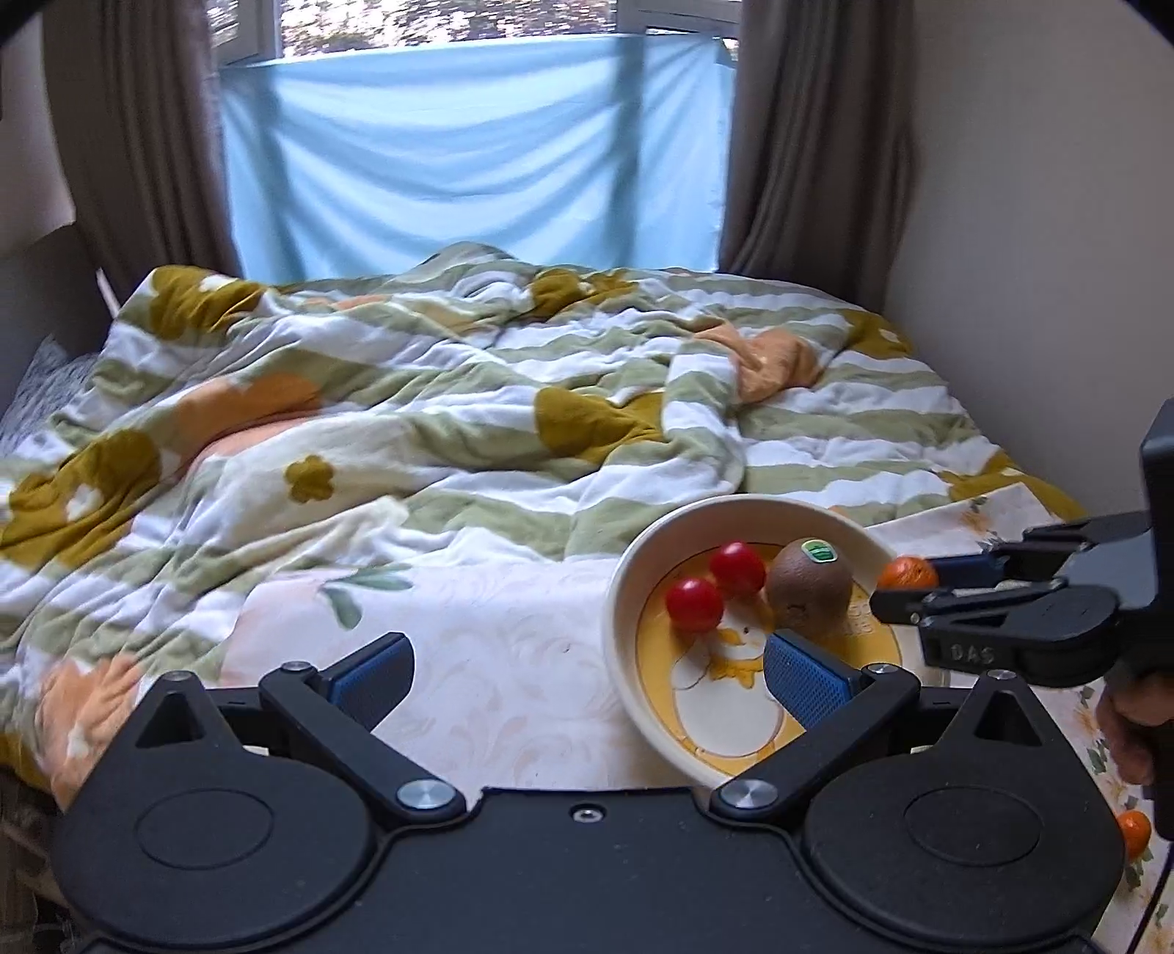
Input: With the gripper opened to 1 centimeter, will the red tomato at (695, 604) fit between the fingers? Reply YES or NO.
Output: NO
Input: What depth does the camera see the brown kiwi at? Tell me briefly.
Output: About 26.9 centimeters.
